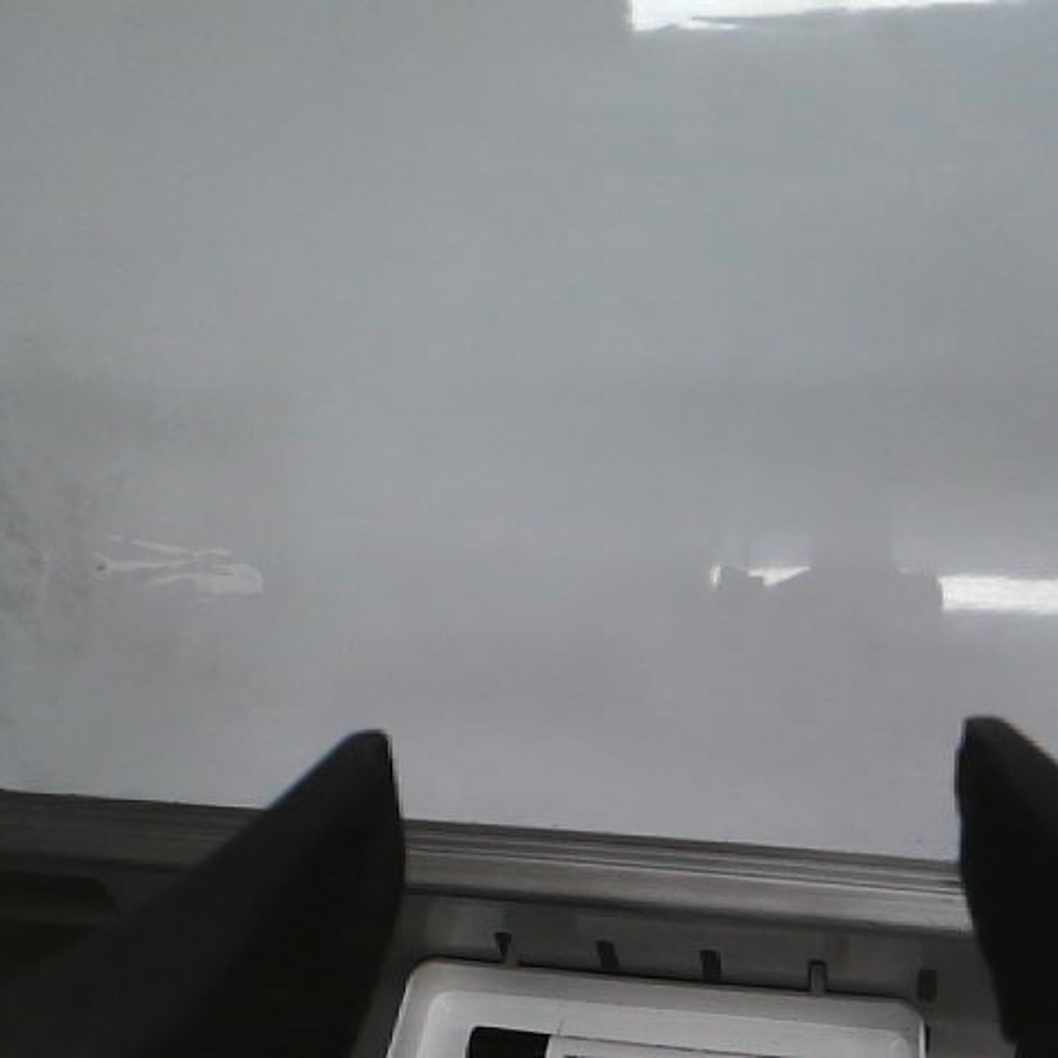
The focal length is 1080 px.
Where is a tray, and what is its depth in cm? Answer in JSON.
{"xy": [655, 1003], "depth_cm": 41.4}
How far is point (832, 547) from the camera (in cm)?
28.8
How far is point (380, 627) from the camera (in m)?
0.309
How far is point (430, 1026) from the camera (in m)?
0.420
